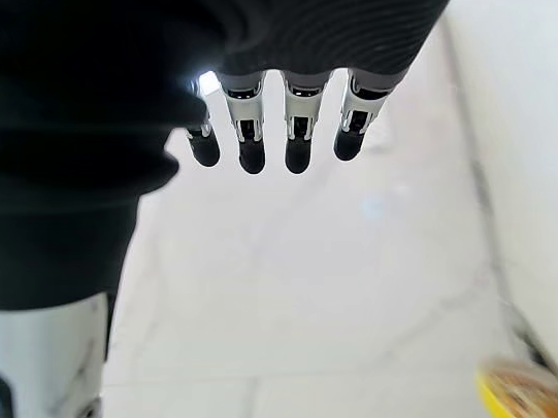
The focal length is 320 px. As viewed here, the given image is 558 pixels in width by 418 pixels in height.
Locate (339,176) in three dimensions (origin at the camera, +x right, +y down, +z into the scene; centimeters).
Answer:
(14.6, -7.8, 78.2)

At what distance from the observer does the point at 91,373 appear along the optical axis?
0.229 ft

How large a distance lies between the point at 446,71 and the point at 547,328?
1.669 feet

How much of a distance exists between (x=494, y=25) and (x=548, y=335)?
16.82 inches

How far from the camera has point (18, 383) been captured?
0.060 meters

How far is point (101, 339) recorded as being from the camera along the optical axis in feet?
0.242

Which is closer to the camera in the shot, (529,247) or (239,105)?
(239,105)

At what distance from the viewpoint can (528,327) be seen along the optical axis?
0.556m

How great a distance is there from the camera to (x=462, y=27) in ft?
1.903

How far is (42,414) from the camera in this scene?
0.062m

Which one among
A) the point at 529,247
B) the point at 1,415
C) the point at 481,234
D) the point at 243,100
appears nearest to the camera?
the point at 1,415

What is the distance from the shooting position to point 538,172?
0.384 metres

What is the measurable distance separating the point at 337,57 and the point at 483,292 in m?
0.773

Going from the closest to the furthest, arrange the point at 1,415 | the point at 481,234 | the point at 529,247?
the point at 1,415 → the point at 529,247 → the point at 481,234

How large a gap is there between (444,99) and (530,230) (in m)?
0.351

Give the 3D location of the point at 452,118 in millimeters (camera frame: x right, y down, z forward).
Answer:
(360, -187, 687)

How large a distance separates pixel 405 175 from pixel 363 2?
28.13 inches

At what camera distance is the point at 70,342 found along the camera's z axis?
6.3cm

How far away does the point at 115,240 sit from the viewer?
2.57 inches

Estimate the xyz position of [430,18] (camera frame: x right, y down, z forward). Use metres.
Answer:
(0.036, -0.045, 0.079)

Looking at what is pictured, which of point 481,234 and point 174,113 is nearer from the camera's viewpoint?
point 174,113

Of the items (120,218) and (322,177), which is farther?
(322,177)

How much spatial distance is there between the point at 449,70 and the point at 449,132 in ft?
0.409
